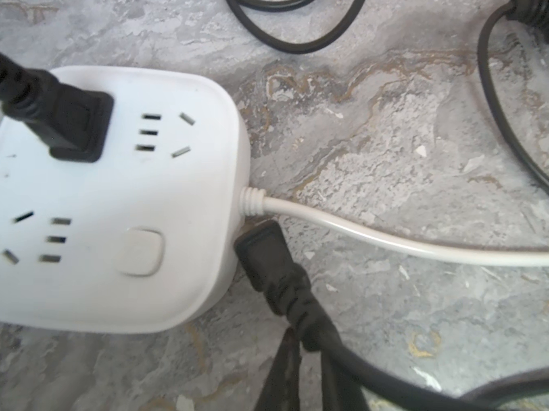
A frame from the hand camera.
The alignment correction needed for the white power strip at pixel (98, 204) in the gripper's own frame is 77 mm left and 37 mm up.
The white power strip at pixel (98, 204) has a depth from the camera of 99 mm.
